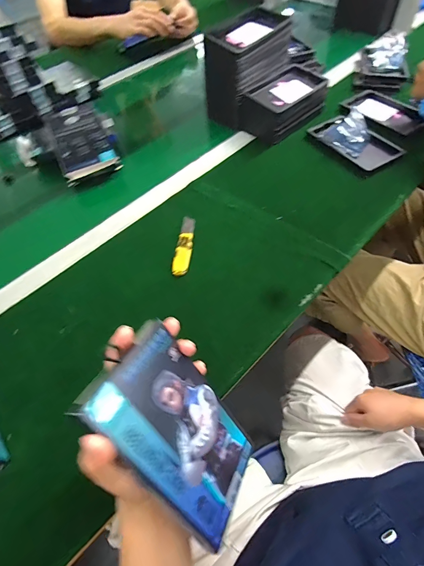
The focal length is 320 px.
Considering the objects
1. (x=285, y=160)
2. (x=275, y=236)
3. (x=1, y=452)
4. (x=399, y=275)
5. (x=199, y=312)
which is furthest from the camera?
(x=399, y=275)

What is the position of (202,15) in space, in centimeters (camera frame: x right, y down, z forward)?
(-4.0, -107.5, 127.5)

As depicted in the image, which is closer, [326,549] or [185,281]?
[326,549]

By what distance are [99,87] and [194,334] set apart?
2.312 feet

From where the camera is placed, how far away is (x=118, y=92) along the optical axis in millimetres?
1235

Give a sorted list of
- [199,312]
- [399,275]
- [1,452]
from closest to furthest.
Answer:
[1,452] → [199,312] → [399,275]

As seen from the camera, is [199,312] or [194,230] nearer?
[199,312]

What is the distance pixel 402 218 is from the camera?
0.893 m

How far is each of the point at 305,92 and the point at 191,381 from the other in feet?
1.987

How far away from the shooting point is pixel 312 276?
43.9 centimetres

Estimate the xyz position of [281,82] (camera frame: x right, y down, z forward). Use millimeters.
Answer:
(137, -392, 622)

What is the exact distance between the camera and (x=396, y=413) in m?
0.457

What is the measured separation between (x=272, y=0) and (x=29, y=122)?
0.867 m

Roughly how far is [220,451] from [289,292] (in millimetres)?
222

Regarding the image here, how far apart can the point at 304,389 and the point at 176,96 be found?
1.351 m

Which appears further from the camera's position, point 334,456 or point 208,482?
point 334,456

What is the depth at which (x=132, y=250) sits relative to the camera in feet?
1.635

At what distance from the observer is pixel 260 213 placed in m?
0.510

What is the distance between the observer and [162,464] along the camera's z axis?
23.2cm

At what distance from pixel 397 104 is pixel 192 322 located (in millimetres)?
612

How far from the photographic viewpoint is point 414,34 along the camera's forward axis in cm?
85.5

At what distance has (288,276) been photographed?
0.439 meters

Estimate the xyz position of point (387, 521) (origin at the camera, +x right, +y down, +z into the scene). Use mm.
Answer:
(140, 190, 252)
